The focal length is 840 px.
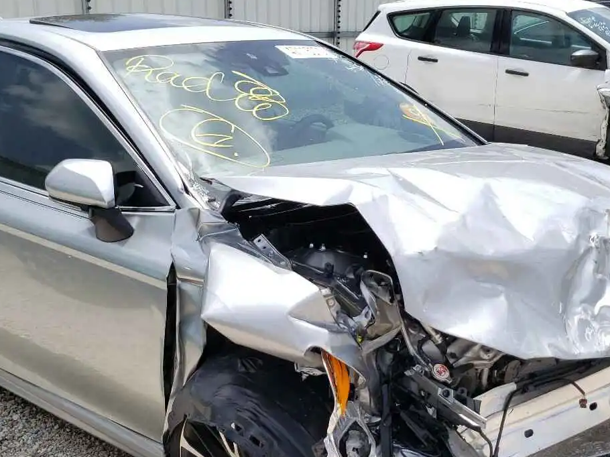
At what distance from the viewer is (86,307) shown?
286 centimetres

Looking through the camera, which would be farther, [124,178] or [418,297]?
[124,178]

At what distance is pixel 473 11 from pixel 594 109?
185cm

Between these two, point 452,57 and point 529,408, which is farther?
point 452,57

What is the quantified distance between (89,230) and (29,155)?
1.79ft

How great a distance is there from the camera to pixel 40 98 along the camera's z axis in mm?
3222

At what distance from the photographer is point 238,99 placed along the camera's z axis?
3.23m

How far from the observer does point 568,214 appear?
250 cm

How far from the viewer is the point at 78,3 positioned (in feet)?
35.0

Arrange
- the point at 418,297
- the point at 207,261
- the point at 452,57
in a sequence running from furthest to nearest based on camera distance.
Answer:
the point at 452,57
the point at 207,261
the point at 418,297

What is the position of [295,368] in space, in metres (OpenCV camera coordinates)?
(-0.03, 0.42, 2.50)

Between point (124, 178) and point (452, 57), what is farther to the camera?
point (452, 57)

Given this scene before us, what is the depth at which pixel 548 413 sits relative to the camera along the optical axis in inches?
96.4

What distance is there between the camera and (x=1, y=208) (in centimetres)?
317

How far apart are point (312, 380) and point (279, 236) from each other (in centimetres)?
49

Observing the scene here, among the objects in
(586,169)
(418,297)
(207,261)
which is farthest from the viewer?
(586,169)

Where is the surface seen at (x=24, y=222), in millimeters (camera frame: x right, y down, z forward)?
(-1027, -20, 3061)

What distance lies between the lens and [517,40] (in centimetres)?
922

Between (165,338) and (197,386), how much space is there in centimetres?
22

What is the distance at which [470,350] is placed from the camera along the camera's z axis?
7.33 feet

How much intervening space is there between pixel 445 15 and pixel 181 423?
799 cm

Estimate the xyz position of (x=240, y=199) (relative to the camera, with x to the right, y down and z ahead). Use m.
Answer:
(-0.20, -0.09, 2.65)

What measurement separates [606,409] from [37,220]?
2.04 m
